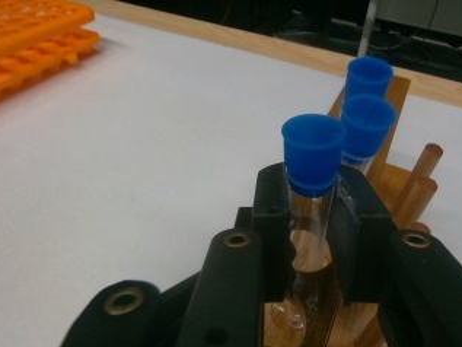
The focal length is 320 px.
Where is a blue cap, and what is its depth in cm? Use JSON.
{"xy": [367, 112], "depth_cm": 8.3}
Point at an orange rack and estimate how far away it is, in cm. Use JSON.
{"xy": [28, 40], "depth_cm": 30.0}
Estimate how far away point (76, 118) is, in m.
0.290
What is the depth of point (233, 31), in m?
0.481
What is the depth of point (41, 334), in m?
0.164
